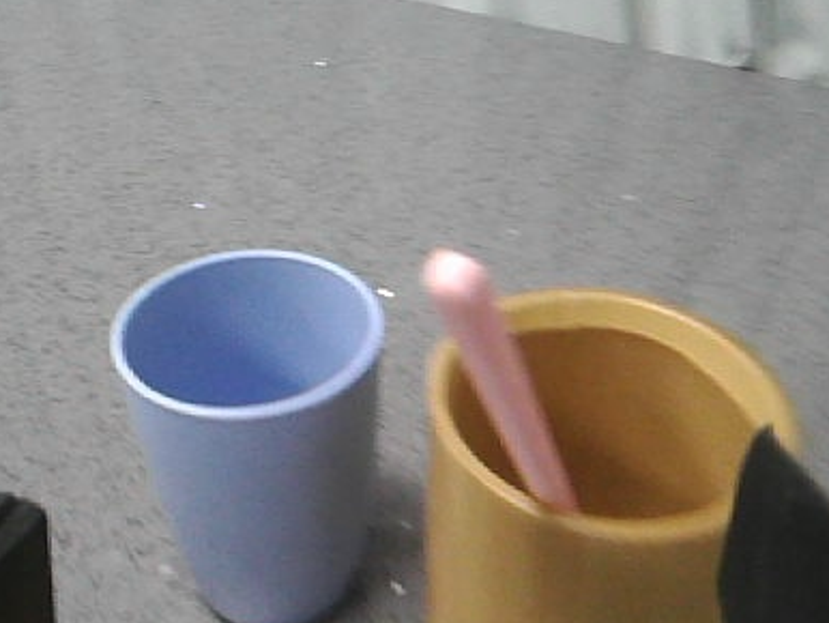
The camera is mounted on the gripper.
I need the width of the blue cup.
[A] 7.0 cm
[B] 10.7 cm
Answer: A
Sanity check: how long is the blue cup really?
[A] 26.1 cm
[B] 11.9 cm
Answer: B
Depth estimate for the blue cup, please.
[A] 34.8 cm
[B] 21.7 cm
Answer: A
